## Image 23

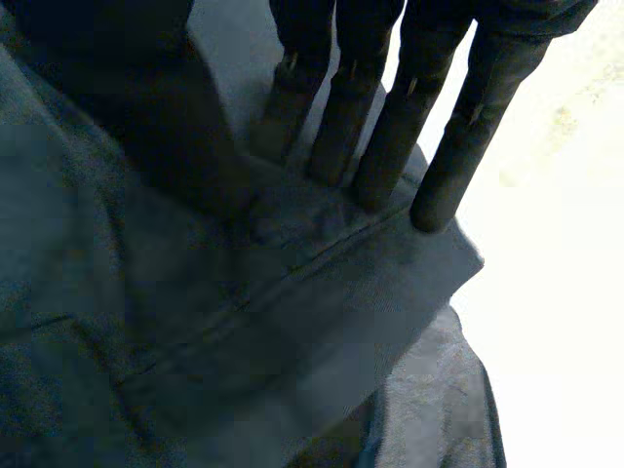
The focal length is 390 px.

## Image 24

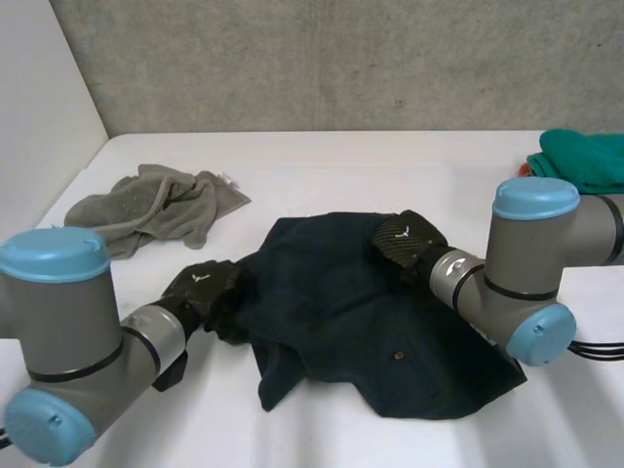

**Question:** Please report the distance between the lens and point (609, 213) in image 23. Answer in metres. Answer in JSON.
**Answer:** {"result_m": 0.482}

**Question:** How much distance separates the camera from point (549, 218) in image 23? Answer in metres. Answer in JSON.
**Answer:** {"result_m": 0.529}

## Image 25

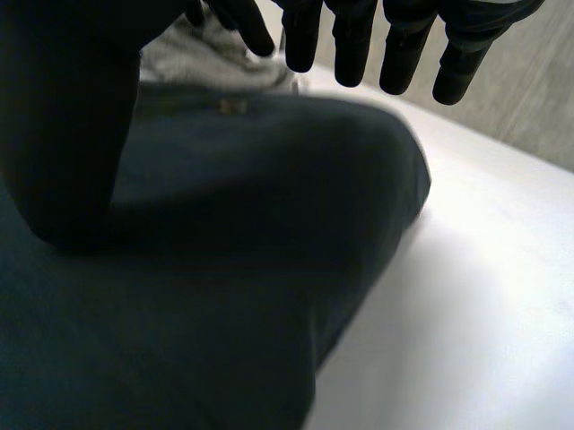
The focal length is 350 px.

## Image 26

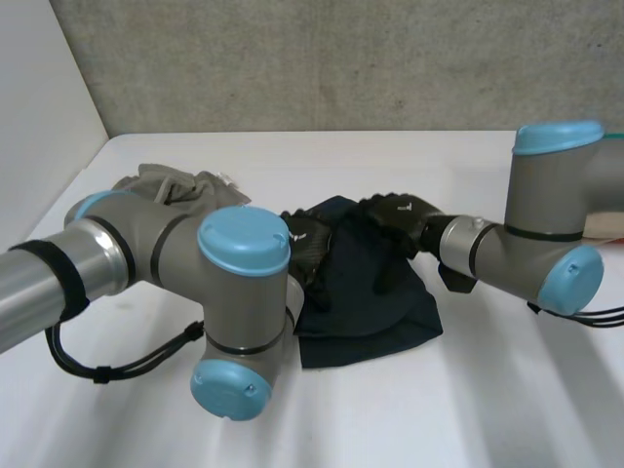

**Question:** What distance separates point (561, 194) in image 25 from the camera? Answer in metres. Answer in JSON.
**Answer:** {"result_m": 0.394}

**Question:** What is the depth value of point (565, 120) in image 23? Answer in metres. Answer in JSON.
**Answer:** {"result_m": 0.513}

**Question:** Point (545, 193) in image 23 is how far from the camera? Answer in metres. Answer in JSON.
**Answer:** {"result_m": 0.531}

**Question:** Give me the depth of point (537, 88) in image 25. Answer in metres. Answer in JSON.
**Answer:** {"result_m": 0.494}

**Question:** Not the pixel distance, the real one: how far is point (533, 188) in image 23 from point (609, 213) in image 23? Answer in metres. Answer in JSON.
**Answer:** {"result_m": 0.095}

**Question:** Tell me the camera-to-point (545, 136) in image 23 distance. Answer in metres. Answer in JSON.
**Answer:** {"result_m": 0.529}

